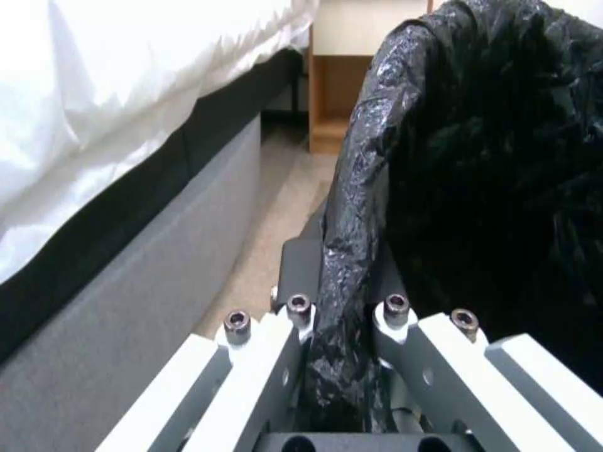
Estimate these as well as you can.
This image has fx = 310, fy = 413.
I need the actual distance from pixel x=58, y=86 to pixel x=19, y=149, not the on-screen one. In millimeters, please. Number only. 47
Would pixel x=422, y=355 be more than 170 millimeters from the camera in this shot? no
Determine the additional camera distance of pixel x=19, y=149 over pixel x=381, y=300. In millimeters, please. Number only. 111
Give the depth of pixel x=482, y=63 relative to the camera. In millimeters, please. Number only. 162
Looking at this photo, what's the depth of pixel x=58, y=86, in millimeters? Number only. 236
